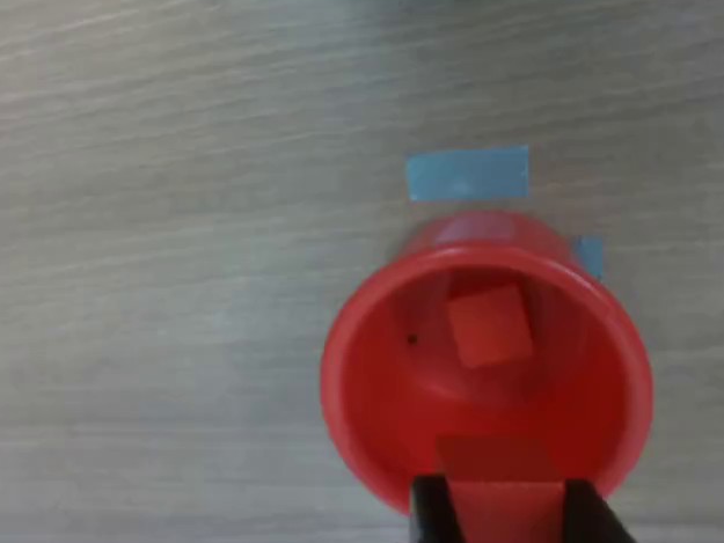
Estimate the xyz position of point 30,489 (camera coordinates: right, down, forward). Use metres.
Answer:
(-0.163, 0.107, 0.351)

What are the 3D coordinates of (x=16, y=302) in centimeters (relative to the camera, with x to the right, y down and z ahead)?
(-15.3, 1.4, 31.6)

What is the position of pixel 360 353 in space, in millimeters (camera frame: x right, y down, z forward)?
(0, 28, 238)

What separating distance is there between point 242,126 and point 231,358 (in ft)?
0.327

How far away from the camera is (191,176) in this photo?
28.1 cm

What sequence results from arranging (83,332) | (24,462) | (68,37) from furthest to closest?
(24,462) → (83,332) → (68,37)

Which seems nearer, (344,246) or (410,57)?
(410,57)

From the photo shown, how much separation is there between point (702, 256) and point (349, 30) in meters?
0.149

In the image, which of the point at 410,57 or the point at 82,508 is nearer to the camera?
the point at 410,57

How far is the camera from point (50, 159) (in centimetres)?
29.0

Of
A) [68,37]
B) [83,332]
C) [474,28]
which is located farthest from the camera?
[83,332]

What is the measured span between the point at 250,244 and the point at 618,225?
0.140 metres

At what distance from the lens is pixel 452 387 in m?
0.281

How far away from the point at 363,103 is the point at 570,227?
88mm

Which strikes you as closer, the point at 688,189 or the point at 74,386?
the point at 688,189

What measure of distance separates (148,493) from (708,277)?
0.856 ft

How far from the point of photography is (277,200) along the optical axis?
277 millimetres

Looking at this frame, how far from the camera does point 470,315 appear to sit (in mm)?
264

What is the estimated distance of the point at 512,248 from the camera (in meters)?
0.195

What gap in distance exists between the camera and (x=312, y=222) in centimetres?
27.8

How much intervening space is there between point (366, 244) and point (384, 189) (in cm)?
2.3

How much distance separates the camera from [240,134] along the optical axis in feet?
0.890

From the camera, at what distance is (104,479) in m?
0.340
